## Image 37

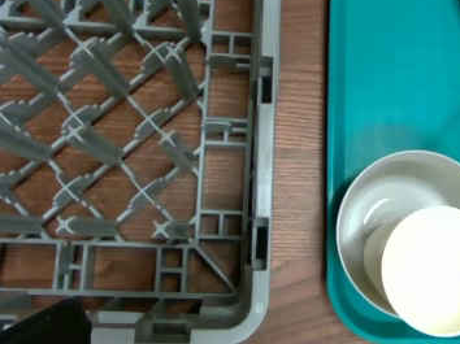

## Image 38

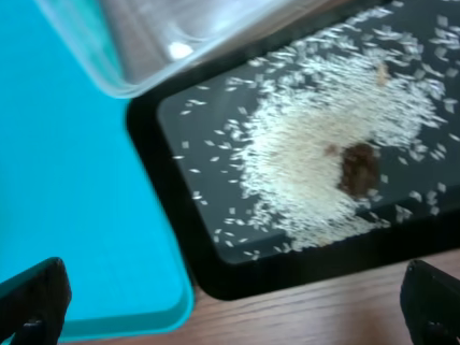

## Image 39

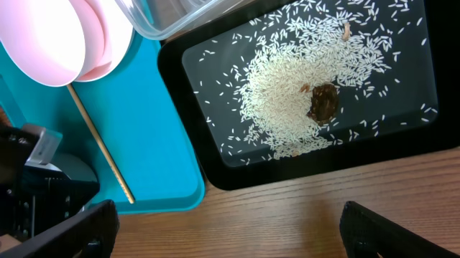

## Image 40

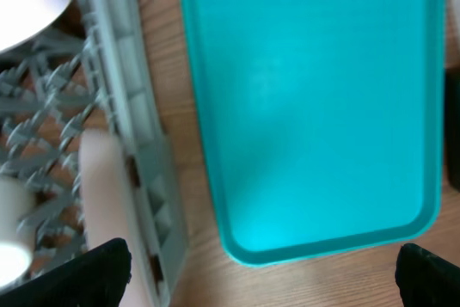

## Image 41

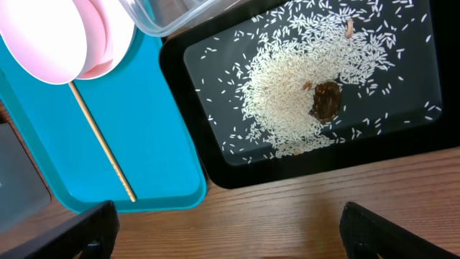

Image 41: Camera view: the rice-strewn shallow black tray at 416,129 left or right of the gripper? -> Looks like right.
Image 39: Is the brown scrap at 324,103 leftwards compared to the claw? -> Nope.
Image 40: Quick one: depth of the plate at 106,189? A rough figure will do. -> Its depth is about 7 inches.
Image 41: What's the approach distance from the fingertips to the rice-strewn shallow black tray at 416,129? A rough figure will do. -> The rice-strewn shallow black tray at 416,129 is 6 inches ahead.
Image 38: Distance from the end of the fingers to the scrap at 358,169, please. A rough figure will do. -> My estimate: 8 inches.
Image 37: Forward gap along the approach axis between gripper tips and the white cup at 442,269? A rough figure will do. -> About 5 inches.
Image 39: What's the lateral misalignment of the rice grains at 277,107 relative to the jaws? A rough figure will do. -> Approximately 2 inches to the right.
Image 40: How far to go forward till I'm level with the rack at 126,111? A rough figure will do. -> Approximately 6 inches.
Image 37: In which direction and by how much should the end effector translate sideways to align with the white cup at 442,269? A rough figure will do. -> 4 inches to the right, more or less.
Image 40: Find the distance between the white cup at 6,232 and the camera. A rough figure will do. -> 9 inches or so.
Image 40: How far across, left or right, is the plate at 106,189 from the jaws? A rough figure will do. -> That's 4 inches to the left.
